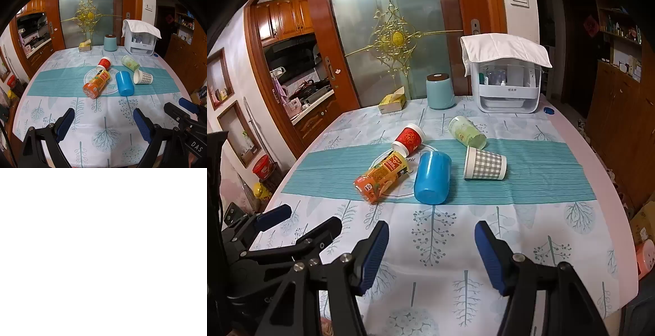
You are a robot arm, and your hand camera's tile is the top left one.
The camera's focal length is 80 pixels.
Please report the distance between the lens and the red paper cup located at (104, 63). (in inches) Approximately 15.5 inches.
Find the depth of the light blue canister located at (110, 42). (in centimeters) Approximately 55.8 centimeters.
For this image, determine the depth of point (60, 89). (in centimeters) Approximately 35.4 centimeters.
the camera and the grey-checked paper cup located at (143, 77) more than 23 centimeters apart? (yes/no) Yes.
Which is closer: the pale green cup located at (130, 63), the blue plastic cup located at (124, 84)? The blue plastic cup.
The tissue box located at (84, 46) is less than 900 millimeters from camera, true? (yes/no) Yes.
